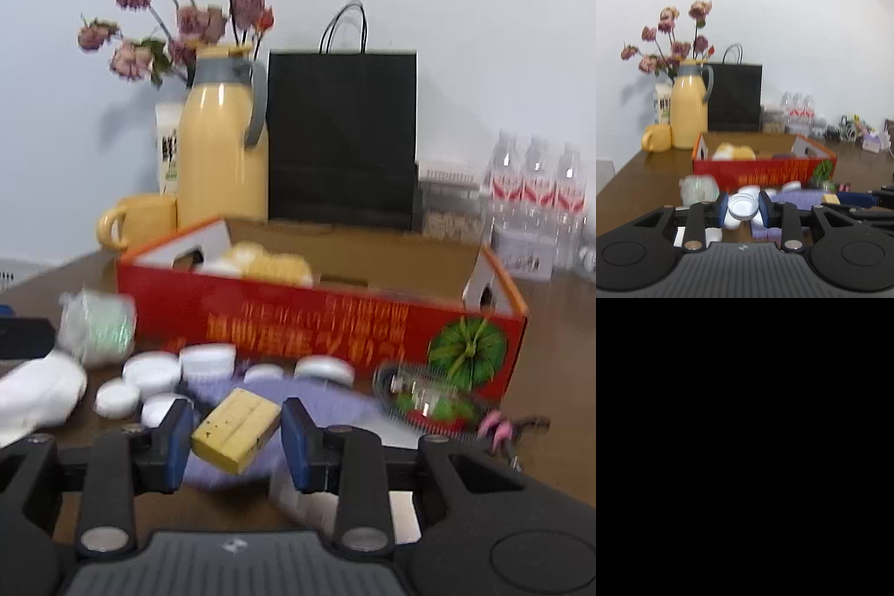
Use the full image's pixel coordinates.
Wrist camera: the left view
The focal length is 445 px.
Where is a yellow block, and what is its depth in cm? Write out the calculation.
Location: (237, 430)
Edges: (209, 464), (262, 397)
Apparent size = √((262 - 209)² + (464 - 397)²) = 85 px
Actual size ≈ 2.5 cm
Depth = focal length · actual size / apparent size = 445 · 2.5 / 85 = 13.1 cm
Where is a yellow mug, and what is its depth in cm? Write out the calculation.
Location: (134, 219)
Edges: (95, 232), (177, 212)
Apparent size = √((177 - 95)² + (232 - 212)²) = 84 px
Actual size ≈ 12.8 cm
Depth = focal length · actual size / apparent size = 445 · 12.8 / 84 = 67.8 cm
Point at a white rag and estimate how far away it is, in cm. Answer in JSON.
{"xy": [19, 403], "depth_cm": 26.9}
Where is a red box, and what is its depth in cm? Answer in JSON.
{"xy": [324, 327], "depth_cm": 31.4}
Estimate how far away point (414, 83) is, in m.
0.568
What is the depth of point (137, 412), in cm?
28.4
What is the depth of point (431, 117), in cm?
67.8
